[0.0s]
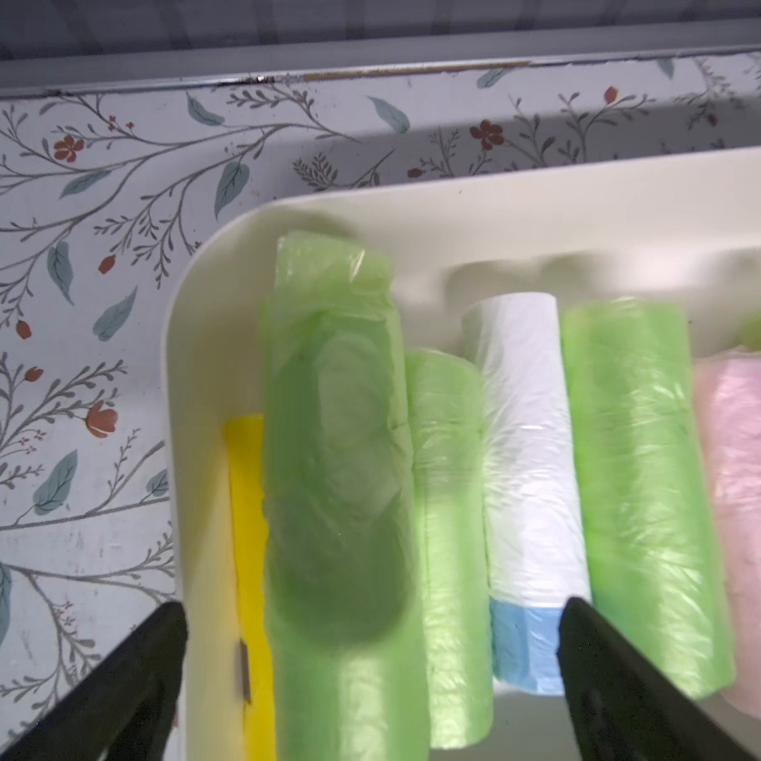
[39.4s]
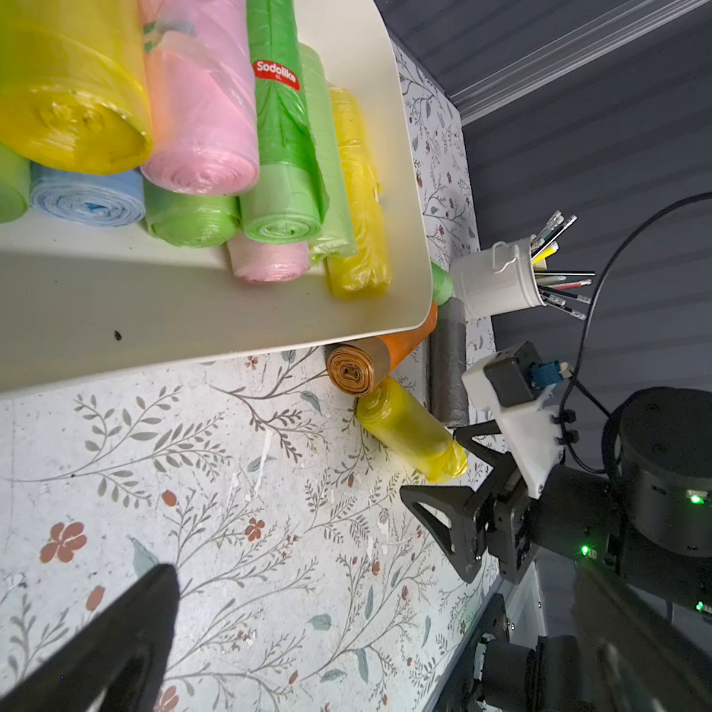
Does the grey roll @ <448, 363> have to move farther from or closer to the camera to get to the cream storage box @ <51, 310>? closer
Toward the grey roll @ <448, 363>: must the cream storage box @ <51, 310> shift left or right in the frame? right
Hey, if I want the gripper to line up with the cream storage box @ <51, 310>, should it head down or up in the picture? up
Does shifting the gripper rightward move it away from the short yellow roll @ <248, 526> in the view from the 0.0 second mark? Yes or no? yes
